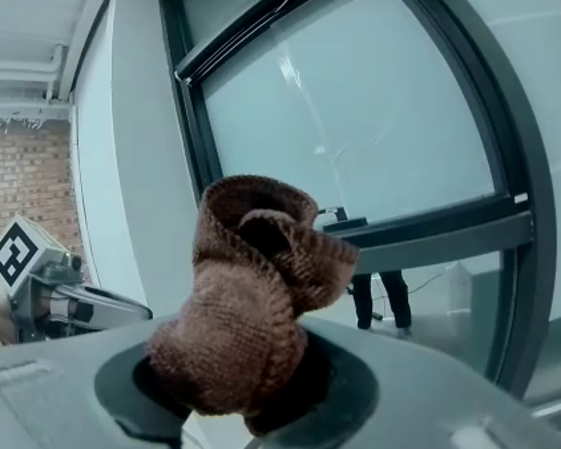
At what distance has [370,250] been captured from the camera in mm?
489

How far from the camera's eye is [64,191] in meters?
1.13

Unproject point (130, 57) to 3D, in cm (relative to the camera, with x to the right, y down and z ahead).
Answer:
(-59.0, -69.8, 51.9)

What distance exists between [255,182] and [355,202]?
525 millimetres

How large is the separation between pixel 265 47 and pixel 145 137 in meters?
0.55

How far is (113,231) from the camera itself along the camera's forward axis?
1.885 ft

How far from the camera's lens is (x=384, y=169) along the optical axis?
1.649ft

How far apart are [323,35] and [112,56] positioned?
2.613 ft

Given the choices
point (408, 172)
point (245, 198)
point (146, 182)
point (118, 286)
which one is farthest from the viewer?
point (118, 286)

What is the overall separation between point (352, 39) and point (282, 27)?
0.26m

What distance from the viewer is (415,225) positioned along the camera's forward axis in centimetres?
42.9

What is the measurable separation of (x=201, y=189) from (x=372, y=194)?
57.7 centimetres

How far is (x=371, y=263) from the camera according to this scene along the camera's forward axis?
492 millimetres

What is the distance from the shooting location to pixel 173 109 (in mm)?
683

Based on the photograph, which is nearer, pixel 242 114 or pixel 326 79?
pixel 326 79

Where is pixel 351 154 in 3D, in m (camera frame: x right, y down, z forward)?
(0.200, -0.188, 0.534)

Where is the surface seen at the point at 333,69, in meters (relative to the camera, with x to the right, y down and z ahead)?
(0.173, -0.447, 0.499)

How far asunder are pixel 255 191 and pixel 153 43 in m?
1.16

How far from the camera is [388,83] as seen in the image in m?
0.44

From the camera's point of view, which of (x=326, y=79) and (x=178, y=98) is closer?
(x=326, y=79)

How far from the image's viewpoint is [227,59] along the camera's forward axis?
0.63 meters

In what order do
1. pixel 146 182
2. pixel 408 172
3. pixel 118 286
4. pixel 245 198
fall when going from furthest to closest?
pixel 118 286, pixel 146 182, pixel 408 172, pixel 245 198
